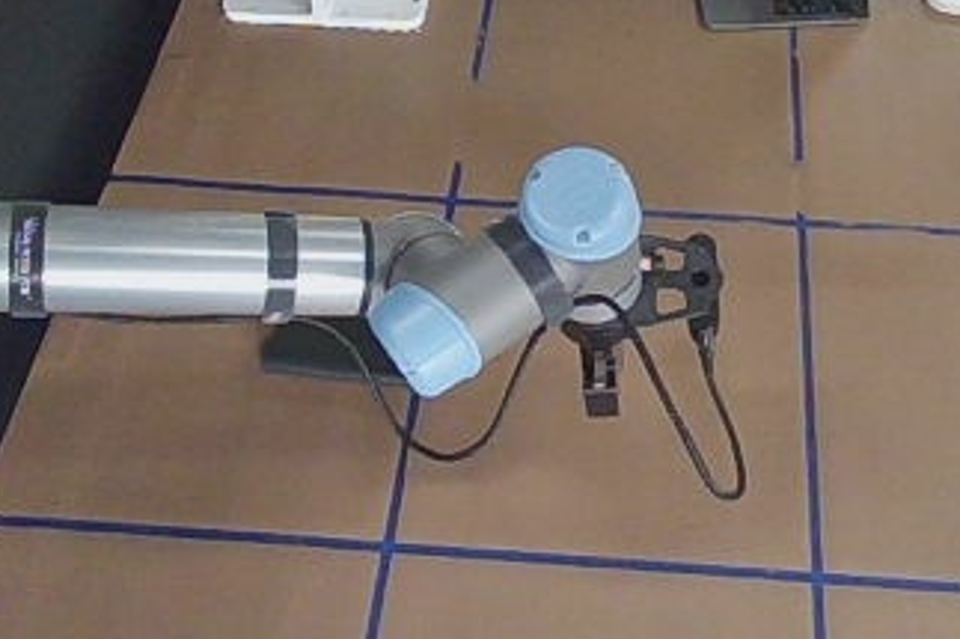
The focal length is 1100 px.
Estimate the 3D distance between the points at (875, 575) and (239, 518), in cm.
59.6
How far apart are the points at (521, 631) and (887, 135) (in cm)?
71.1
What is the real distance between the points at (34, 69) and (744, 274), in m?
0.85
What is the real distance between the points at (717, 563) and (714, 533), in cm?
2.8
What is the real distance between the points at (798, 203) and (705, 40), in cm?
27.4
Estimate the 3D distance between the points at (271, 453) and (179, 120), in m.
0.46
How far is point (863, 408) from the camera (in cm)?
110.4
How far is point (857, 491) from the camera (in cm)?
105.4
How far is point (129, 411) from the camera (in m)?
1.10
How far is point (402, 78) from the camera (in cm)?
135.7
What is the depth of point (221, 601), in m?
0.99
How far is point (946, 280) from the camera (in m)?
1.19
